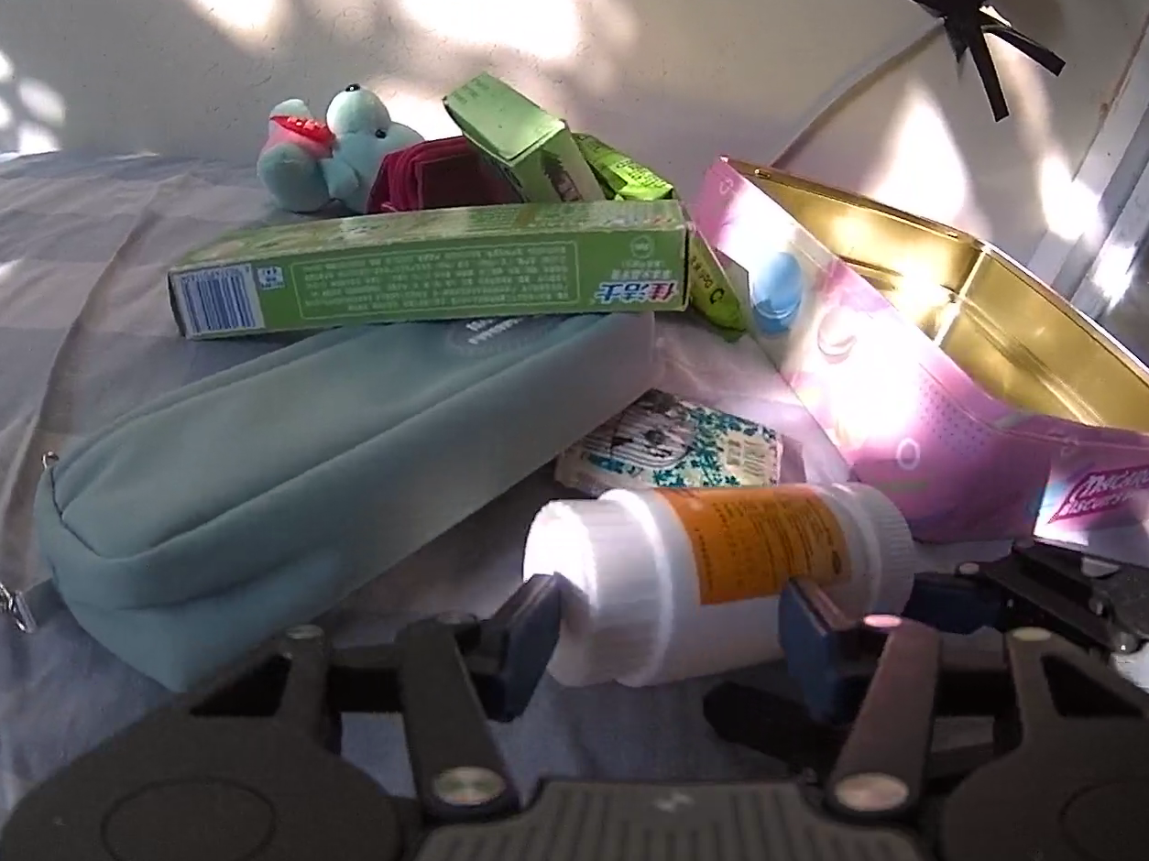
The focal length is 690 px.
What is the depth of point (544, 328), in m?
0.231
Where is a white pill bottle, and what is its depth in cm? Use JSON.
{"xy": [677, 576], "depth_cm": 14.6}
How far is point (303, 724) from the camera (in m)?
0.068
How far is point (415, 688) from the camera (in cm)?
7.9
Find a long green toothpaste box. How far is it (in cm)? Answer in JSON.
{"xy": [535, 257], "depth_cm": 22.0}
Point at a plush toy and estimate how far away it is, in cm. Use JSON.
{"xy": [311, 162], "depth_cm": 30.7}
